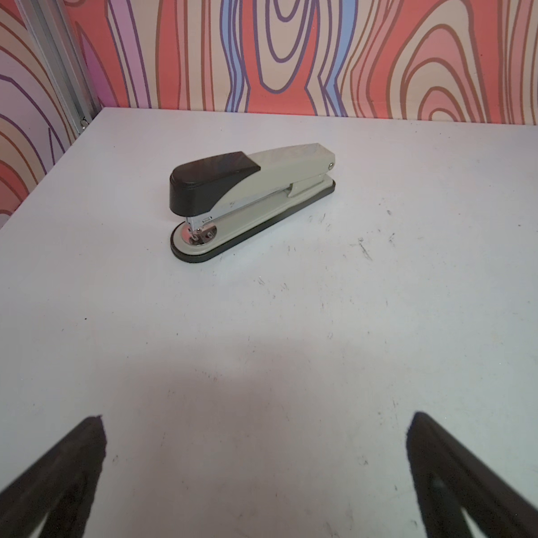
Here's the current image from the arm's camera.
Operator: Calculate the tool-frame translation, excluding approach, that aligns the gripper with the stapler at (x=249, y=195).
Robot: right: 0.003 m, then up: 0.030 m
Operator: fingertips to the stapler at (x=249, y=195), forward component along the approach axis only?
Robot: 0.162 m
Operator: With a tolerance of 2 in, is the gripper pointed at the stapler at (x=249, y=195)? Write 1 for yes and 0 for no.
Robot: 1
